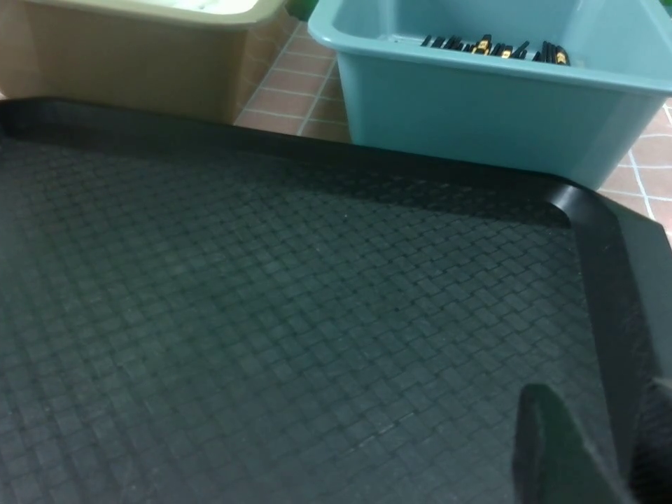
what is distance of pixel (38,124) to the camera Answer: Somewhere near 43.2 cm.
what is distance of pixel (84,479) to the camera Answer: Somewhere near 23.6 cm.
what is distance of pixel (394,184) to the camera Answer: Somewhere near 40.5 cm.
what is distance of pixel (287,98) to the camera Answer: Somewhere near 49.1 cm.
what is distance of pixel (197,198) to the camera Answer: Somewhere near 38.1 cm.
